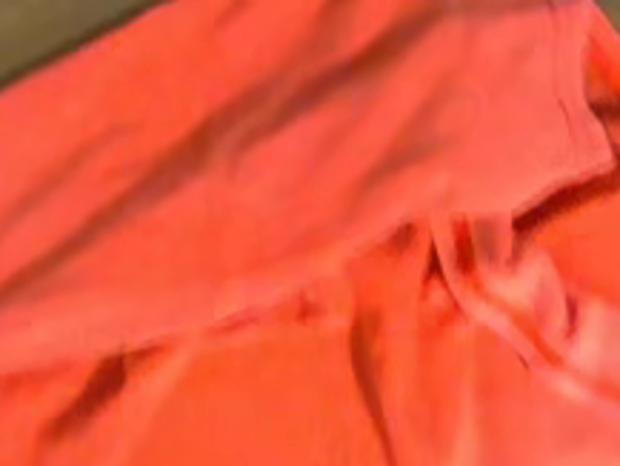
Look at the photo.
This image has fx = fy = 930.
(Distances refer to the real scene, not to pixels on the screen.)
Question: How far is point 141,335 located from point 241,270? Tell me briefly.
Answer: Straight-line distance, point 141,335 to point 241,270: 0.053 m.

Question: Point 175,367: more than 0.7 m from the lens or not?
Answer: Nope.

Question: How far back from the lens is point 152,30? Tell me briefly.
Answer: Point 152,30 appears at a camera distance of 0.377 m.

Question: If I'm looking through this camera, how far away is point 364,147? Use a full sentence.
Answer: In this image, the depth of point 364,147 is roughly 0.349 m.

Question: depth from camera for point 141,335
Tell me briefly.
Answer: In camera coordinates, point 141,335 has a depth of 0.378 m.

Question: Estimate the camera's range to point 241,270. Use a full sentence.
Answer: Relative to the camera, point 241,270 sits at a depth of 0.360 m.

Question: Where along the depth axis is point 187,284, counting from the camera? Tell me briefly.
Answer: The distance between the lens and point 187,284 is 0.369 m.

